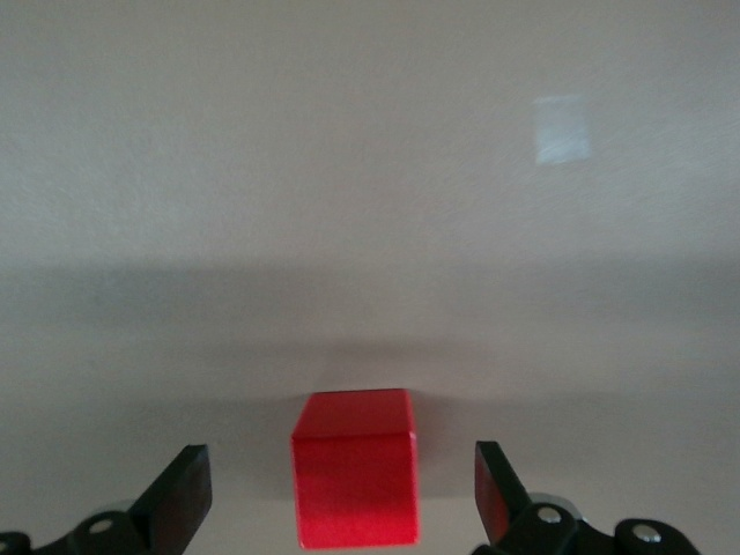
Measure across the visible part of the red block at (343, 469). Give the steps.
Real size ≈ 4.9 cm
Edges: (293, 472), (416, 466)
Size in the image = √((416 − 293)² + (472 − 466)²) = 123 px
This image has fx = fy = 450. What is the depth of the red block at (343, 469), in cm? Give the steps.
Depth = focal length × real size / size in the image = 450 × 4.9 / 123 = 17.9 cm
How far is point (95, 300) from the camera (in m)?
0.219
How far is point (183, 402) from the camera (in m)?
0.224
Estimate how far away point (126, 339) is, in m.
0.221
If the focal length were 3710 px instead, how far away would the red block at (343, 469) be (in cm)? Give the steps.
Depth = focal length × real size / size in the image = 3710 × 4.9 / 123 = 147.8 cm
